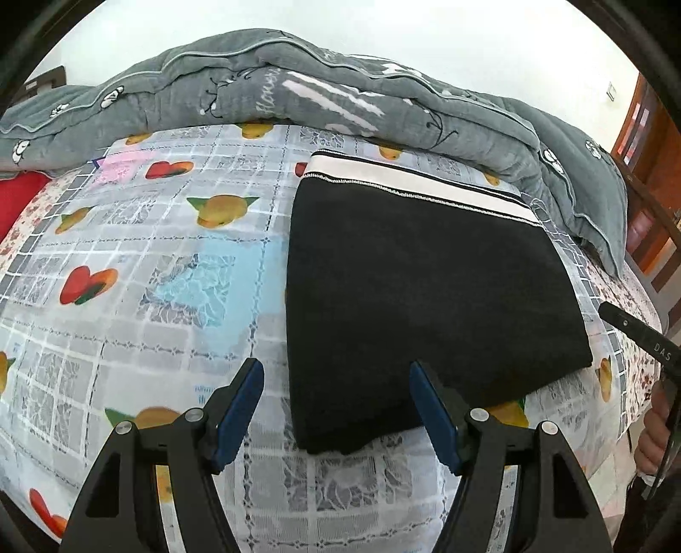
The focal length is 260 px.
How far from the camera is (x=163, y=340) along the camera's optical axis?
168 mm

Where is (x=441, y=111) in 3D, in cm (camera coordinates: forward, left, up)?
(36.1, -19.1, 33.3)

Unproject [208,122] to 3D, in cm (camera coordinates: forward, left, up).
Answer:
(36.1, 23.5, 31.6)

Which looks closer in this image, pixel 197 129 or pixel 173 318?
pixel 173 318

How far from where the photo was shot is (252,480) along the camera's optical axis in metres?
0.128

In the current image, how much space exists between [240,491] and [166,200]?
1.028 feet

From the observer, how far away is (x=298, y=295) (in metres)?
0.189

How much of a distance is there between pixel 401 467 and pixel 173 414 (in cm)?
16.0

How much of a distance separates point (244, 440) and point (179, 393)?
5.6cm

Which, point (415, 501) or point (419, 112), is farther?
point (419, 112)

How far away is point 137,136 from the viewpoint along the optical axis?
0.320 meters

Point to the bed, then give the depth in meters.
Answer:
(148,276), 0.196 meters

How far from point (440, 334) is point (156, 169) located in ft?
1.438

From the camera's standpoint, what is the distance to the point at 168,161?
31.6 cm

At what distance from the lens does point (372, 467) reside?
14.5cm

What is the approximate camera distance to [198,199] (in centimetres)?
26.7

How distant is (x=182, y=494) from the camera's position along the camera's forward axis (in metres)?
0.041

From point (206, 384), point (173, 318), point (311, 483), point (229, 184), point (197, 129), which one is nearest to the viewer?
point (311, 483)

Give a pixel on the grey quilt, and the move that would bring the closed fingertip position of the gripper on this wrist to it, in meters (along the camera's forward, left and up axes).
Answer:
(340, 98), offset (0.207, -0.007, 0.353)
